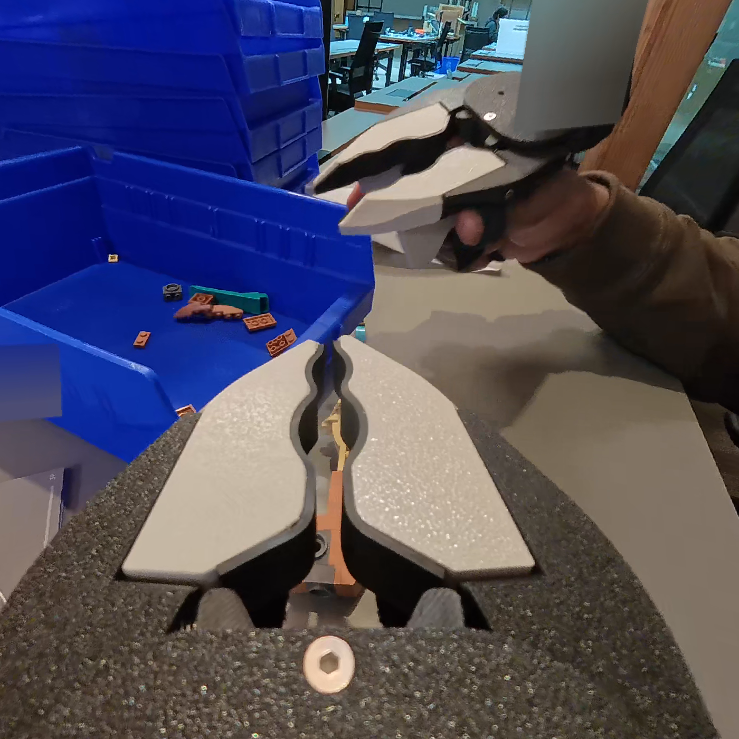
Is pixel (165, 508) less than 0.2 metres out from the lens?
Yes

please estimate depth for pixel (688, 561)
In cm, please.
24.1 centimetres

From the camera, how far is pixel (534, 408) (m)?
0.321 metres

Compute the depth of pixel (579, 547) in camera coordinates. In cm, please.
7.0 centimetres

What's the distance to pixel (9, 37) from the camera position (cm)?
33.7 centimetres

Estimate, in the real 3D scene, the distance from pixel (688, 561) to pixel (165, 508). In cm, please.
27.7 centimetres

